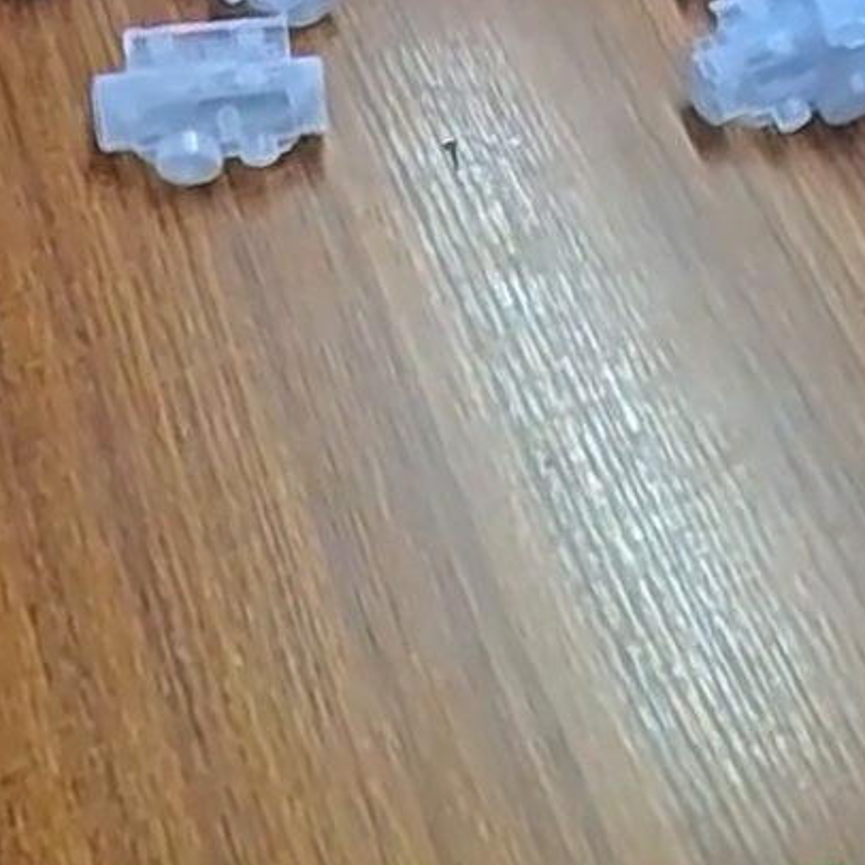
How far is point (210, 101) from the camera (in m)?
0.438
